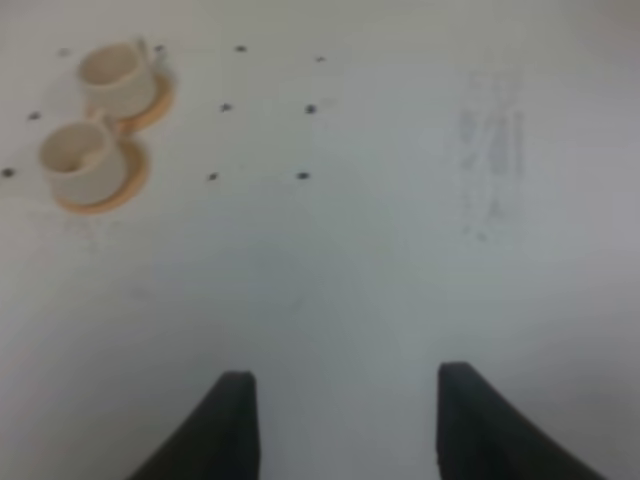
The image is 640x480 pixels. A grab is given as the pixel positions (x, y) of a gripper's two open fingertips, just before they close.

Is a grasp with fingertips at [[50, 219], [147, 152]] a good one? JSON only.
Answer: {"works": true}

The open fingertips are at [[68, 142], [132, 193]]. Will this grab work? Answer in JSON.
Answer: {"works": true}

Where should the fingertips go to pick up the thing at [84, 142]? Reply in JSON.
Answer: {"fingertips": [[42, 203], [140, 156]]}

